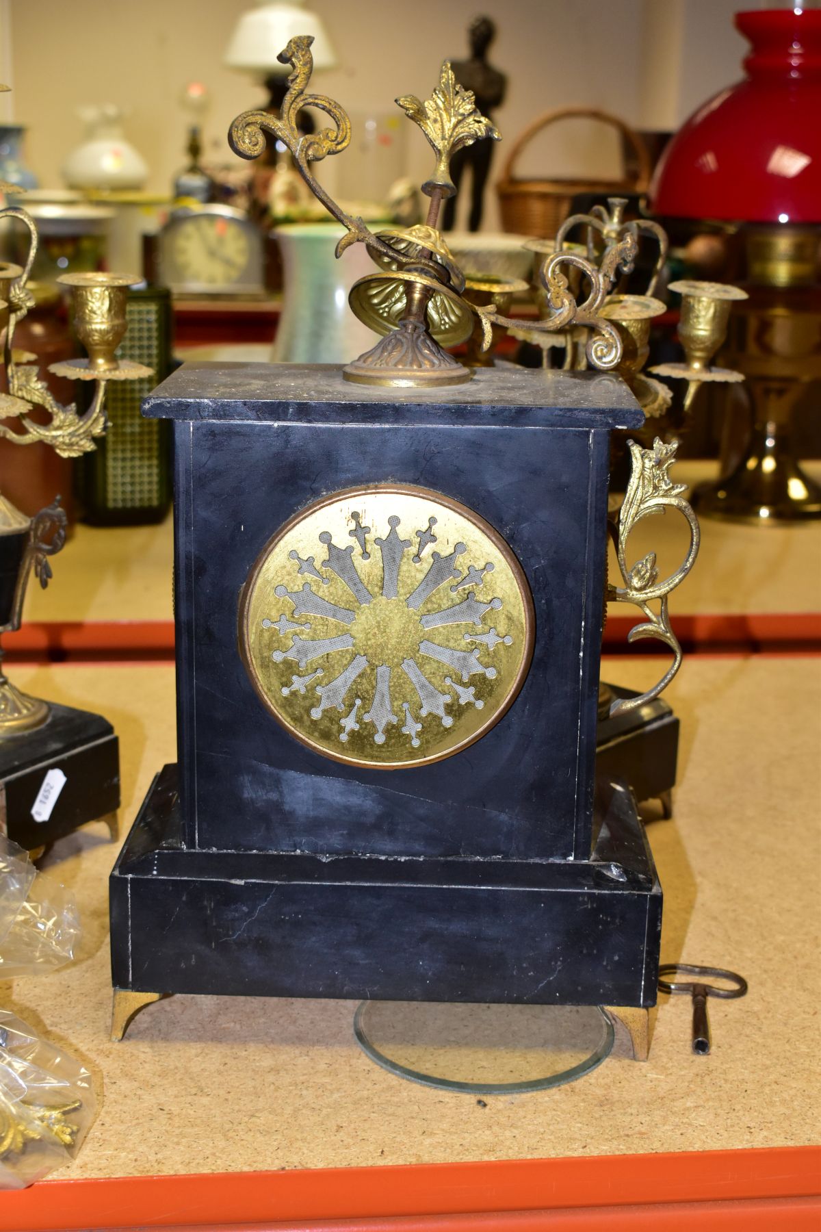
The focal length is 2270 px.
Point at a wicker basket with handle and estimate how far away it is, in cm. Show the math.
Location: (559, 194)
Opposite edges: (501, 215), (637, 133)
Apparent size = √((637 - 501)² + (215 - 133)²) = 159 px
Actual size ≈ 16.2 cm
Distance from the camera = focal length · actual size / apparent size = 2270 · 16.2 / 159 = 231.3 cm
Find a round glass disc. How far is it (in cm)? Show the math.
Location: (484, 1044)
Opposite edges: (356, 1039), (612, 1046)
Apparent size = √((612 - 356)² + (1046 - 1039)²) = 256 px
Actual size ≈ 12.3 cm
Distance from the camera = focal length · actual size / apparent size = 2270 · 12.3 / 256 = 109.1 cm
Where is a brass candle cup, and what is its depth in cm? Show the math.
Location: (100, 314)
Opposite edges: (98, 274), (104, 372)
Apparent size = √((104 - 98)² + (372 - 274)²) = 98 px
Actual size ≈ 5.1 cm
Distance from the camera = focal length · actual size / apparent size = 2270 · 5.1 / 98 = 118.1 cm
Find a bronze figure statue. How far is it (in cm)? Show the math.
Location: (485, 104)
Opposite edges: (468, 227), (485, 18)
Apparent size = √((485 - 468)² + (227 - 18)²) = 210 px
Actual size ≈ 23.7 cm
Distance from the camera = focal length · actual size / apparent size = 2270 · 23.7 / 210 = 256.2 cm
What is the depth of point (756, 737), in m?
1.483
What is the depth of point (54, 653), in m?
1.600
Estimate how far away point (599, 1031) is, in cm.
110.7
